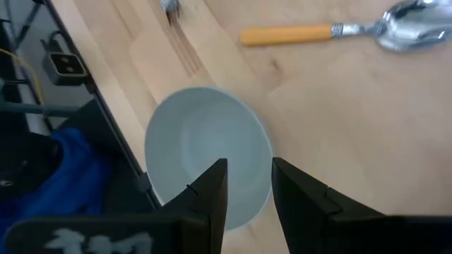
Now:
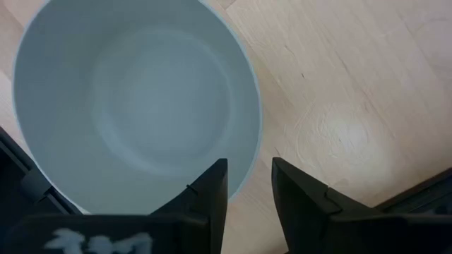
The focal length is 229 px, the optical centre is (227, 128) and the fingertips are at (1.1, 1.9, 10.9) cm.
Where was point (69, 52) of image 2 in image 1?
[176, 118]
